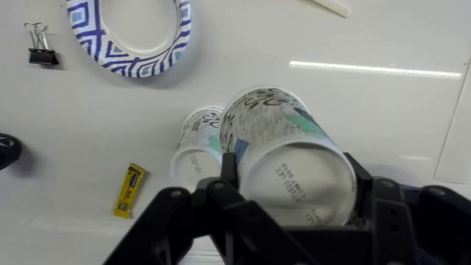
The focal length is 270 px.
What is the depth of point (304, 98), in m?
0.39
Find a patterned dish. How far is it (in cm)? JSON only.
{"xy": [131, 65], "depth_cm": 35.5}
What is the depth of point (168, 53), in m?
0.34
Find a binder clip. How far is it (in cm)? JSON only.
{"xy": [41, 56], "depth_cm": 37.4}
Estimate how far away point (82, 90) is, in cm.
40.1
